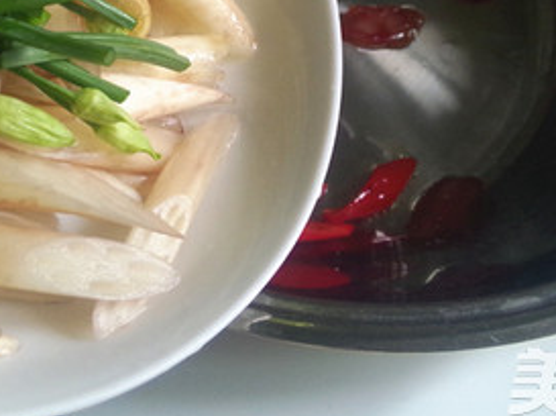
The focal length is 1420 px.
**Which would the camera see as farther away: the spot at pixel (208, 9) or the spot at pixel (530, 178)? Answer in a sentence.**
Of the spot at pixel (208, 9) and the spot at pixel (530, 178), the one farther from the camera is the spot at pixel (530, 178).

**Is the spot at pixel (396, 245) farther from the camera than the spot at pixel (502, 41), or is it the other way around? Answer in a sentence.**
Checking the spot at pixel (396, 245) against the spot at pixel (502, 41), the farther from the camera turns out to be the spot at pixel (502, 41).

**How far from the camera would you say the dried red chili pepper near (375, 192) is (inches)? Answer in a sentence.**
Seen from the camera, the dried red chili pepper near (375, 192) lies at a depth of 20.4 in.

**How far from the spot at pixel (502, 41) is the dried red chili pepper near (375, 192) (inches)? Answer in a sentence.**
distance from the dried red chili pepper near (375, 192) to the spot at pixel (502, 41) is roughly 4.3 in

**how far is it the spot at pixel (396, 245) to the spot at pixel (530, 178)
Measure in inches. Answer in a sentence.**
The vector from the spot at pixel (396, 245) to the spot at pixel (530, 178) has a length of 2.7 in.

